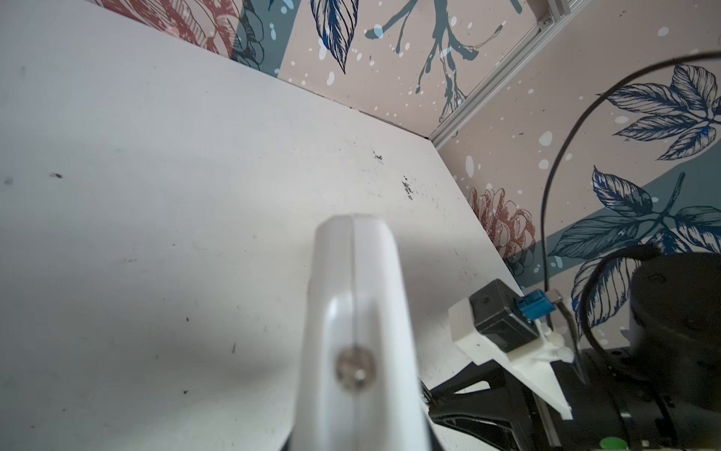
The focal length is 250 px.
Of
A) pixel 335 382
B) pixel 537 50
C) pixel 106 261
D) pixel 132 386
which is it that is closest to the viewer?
pixel 335 382

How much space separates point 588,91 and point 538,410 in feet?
2.32

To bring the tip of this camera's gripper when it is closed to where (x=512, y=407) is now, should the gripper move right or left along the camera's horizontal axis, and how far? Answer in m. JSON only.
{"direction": "right", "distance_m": 0.113}

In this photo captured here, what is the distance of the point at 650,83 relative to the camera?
51.8cm

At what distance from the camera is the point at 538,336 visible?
0.517 feet

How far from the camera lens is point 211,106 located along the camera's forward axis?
34.2cm

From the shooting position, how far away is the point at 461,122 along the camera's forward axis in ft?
2.69

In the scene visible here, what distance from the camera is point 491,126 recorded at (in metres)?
0.76

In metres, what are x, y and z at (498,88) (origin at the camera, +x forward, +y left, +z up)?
(0.739, -0.408, 0.359)

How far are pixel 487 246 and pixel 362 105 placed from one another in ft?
1.55

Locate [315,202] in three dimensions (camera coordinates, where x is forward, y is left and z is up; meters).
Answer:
(0.365, 0.063, 0.024)

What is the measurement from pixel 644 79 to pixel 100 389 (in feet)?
3.01

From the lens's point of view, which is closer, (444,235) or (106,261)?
(106,261)

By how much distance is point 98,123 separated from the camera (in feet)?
0.80

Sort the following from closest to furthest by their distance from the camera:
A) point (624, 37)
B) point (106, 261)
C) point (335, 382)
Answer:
point (335, 382), point (106, 261), point (624, 37)

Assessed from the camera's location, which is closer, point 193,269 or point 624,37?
point 193,269

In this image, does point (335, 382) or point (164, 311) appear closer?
point (335, 382)

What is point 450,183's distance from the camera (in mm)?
742

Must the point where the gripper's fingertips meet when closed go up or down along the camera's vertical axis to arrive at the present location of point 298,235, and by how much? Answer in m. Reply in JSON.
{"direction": "up", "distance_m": 0.034}

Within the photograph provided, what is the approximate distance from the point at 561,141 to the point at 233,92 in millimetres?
736

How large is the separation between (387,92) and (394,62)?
7.2 centimetres

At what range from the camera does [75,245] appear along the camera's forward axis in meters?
0.19

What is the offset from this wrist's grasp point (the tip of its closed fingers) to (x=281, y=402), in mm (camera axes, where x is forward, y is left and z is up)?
(120, 65, -93)

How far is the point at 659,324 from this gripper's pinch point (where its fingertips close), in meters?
0.17

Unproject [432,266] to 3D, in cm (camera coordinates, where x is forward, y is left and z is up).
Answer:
(46.1, -13.4, -7.8)

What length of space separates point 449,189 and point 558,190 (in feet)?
0.84

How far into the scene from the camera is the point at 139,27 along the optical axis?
1.111ft
